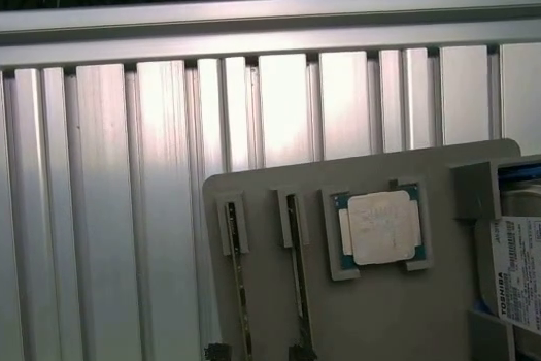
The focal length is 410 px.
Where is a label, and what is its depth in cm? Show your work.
Location: (527, 243)
Opposite edges: (528, 217), (528, 329)
Span in the image = 329 - 217 = 112 px
Physical span ≈ 6.1 cm
Depth = focal length * physical span / span in the image = 410 * 6.1 / 112 = 22.3 cm
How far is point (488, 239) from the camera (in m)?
0.240
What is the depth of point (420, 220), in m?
0.250
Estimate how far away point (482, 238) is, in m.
0.245
